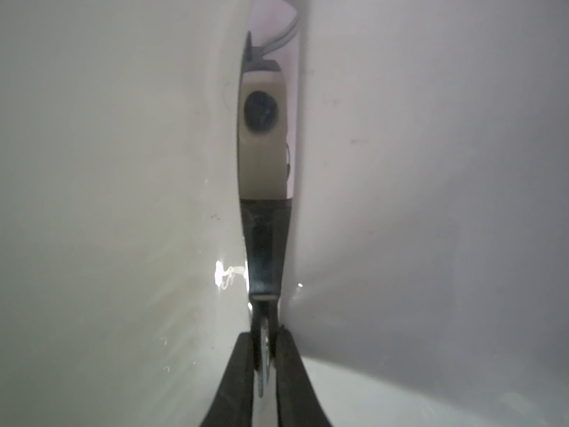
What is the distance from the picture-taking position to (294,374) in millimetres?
71

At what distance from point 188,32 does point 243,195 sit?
0.150 feet

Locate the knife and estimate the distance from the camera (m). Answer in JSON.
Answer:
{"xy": [263, 251], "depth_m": 0.081}

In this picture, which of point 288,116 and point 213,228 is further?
point 213,228

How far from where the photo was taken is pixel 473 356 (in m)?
0.074

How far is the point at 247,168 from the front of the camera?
0.072 meters

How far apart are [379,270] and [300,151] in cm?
4.1

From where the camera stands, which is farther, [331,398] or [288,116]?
[331,398]

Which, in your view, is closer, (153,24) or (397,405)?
(153,24)

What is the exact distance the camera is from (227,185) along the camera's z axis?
80mm

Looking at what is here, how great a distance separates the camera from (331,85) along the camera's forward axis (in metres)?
0.061

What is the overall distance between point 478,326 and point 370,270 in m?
0.029

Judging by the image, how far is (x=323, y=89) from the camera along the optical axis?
62mm

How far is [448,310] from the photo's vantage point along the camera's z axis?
7.2 centimetres

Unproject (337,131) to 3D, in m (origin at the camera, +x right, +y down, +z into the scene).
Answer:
(0.014, -0.020, 0.065)

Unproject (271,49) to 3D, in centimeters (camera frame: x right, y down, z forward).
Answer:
(-0.4, -4.1, 6.2)

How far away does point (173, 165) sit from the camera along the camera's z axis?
0.259 feet
